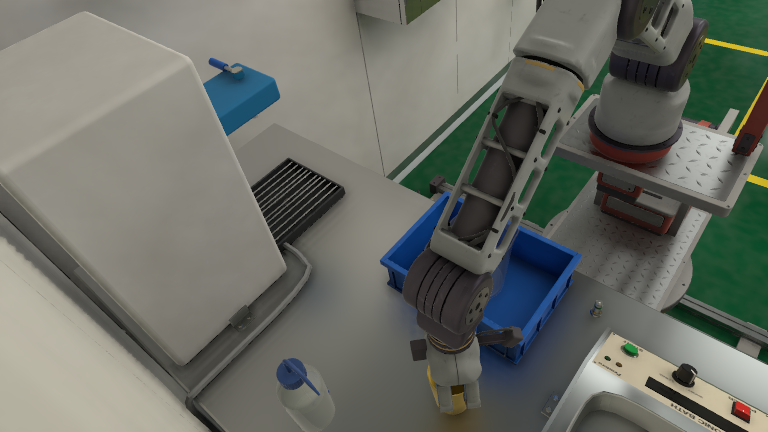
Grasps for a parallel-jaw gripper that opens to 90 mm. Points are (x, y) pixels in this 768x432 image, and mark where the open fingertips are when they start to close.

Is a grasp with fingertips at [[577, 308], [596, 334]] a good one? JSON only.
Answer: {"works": false, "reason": "misses"}

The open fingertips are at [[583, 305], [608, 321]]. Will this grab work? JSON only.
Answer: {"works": true}

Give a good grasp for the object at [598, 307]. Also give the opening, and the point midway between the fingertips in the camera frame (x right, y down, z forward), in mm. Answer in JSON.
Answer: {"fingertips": [[595, 325], [597, 298]], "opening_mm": 58, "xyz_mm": [389, 175, 912]}

